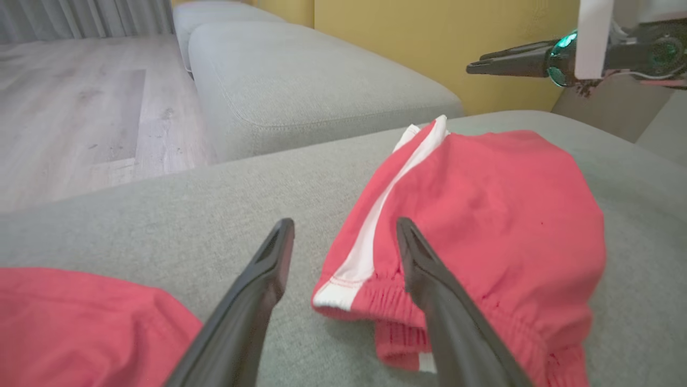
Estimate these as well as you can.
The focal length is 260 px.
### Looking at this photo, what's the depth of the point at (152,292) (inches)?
The camera is 5.3 in from the point at (152,292).

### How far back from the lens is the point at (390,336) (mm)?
The point at (390,336) sits about 121 mm away.

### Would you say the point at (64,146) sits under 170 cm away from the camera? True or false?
True

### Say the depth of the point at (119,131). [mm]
1025 mm, roughly.

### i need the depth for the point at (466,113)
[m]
That's 0.697 m.

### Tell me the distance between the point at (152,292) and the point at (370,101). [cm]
approx 49.5 cm

